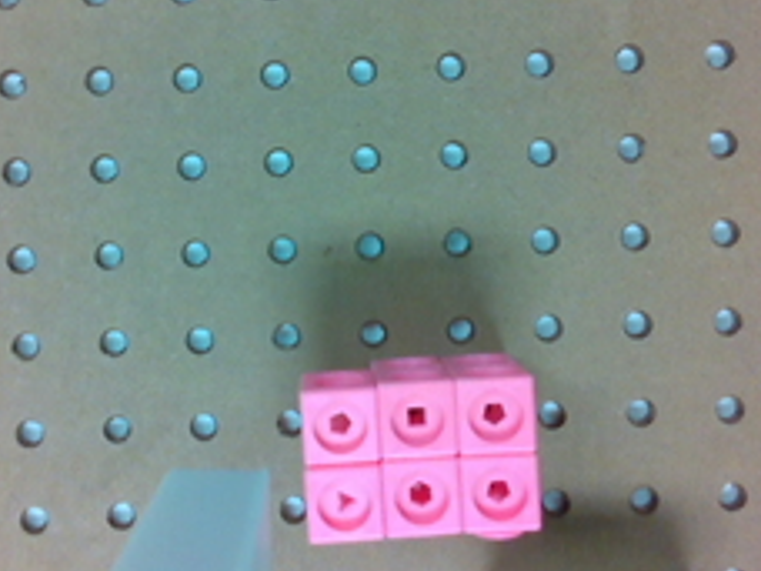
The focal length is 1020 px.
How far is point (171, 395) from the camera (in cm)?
29.0
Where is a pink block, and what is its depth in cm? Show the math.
Location: (345, 502)
Endpoints: (309, 506), (383, 501)
Apparent span = sqrt((383 - 309)^2 + (506 - 501)^2) = 74 px
Actual span: about 1.8 cm
Depth = focal length * actual span / apparent span = 1020 * 1.8 / 74 = 24.8 cm
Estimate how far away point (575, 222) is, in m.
0.288
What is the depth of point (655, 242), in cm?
28.8
